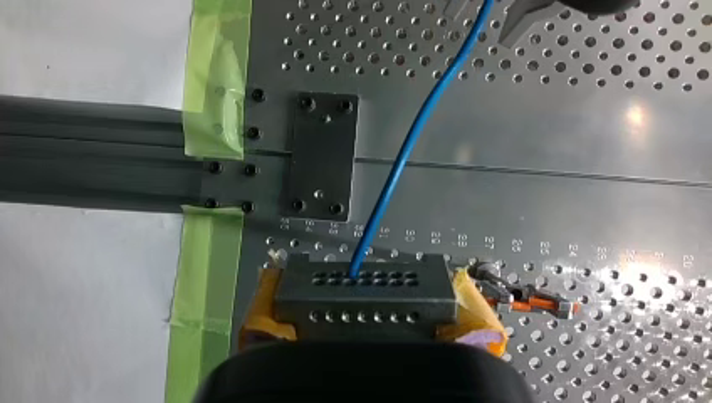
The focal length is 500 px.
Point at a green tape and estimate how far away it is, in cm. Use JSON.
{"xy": [204, 298], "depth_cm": 40.8}
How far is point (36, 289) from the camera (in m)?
0.43
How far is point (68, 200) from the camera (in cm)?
43.5
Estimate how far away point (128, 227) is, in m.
0.42
